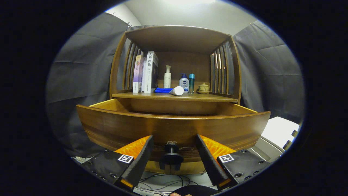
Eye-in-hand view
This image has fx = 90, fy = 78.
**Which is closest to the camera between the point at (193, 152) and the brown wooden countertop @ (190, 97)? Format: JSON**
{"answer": "point at (193, 152)"}

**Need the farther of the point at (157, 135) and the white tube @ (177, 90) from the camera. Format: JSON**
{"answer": "white tube @ (177, 90)"}

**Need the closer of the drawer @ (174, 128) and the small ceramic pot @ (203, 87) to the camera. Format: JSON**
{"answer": "drawer"}

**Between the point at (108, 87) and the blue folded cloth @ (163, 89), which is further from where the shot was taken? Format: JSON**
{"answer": "point at (108, 87)"}

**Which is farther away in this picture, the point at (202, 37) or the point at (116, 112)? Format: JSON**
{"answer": "point at (202, 37)"}

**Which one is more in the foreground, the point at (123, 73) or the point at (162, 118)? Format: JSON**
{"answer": "point at (162, 118)"}

